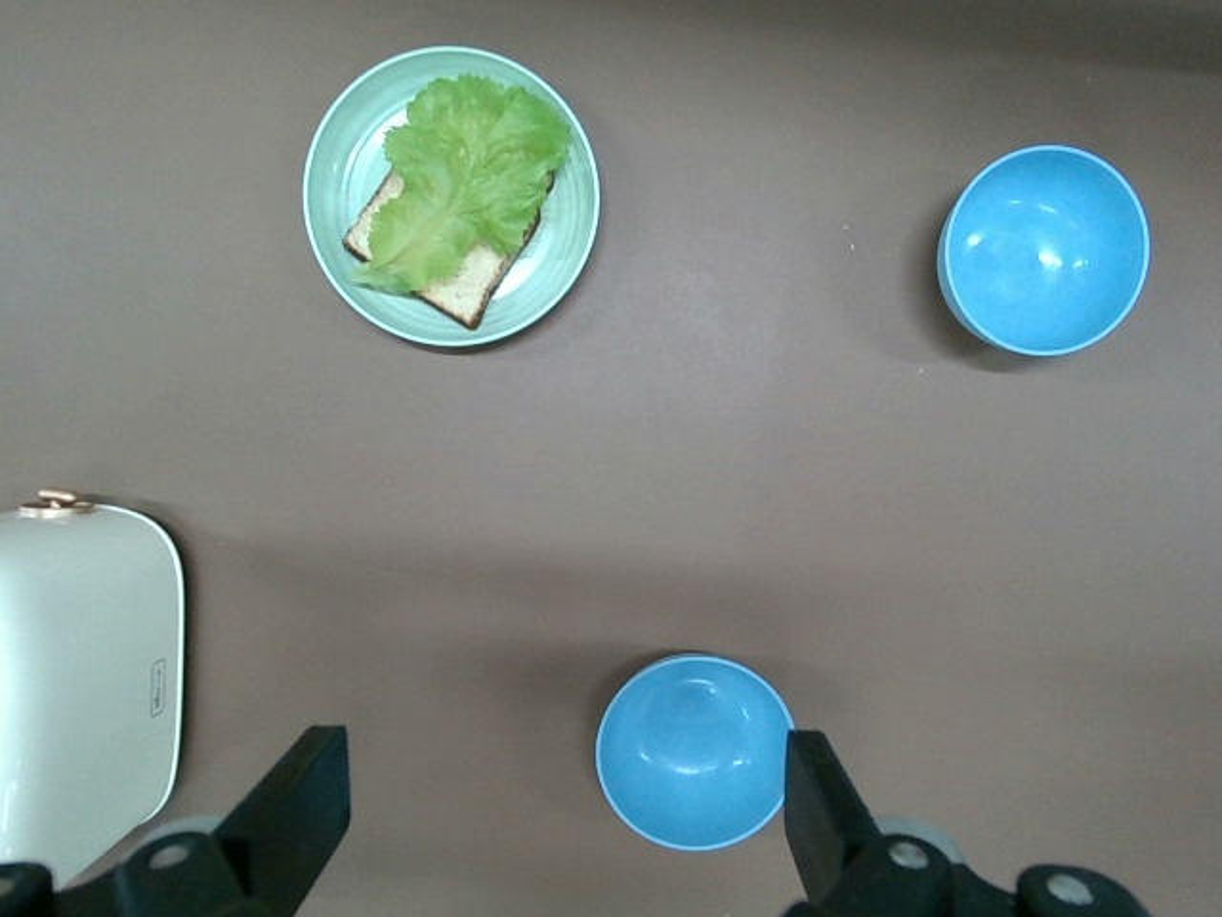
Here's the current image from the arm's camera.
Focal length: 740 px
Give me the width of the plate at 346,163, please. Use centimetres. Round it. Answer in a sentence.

The plate at 346,163 is roughly 20 cm across.

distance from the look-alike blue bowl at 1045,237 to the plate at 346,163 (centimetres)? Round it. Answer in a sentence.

The Euclidean distance from the look-alike blue bowl at 1045,237 to the plate at 346,163 measures 48 cm.

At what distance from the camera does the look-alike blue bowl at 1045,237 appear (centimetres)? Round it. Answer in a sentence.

The photo places the look-alike blue bowl at 1045,237 at a depth of 51 cm.

